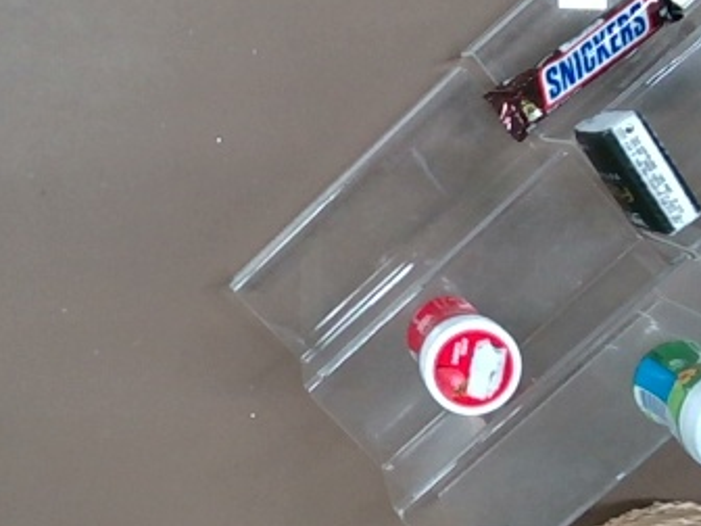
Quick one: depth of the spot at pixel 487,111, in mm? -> 590 millimetres
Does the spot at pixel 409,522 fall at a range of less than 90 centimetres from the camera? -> yes
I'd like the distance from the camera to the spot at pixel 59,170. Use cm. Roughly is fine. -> 59 centimetres
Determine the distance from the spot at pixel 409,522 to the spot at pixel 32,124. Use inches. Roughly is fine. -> 15 inches
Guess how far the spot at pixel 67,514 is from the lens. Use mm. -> 635 millimetres
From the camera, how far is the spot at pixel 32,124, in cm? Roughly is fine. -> 59 centimetres
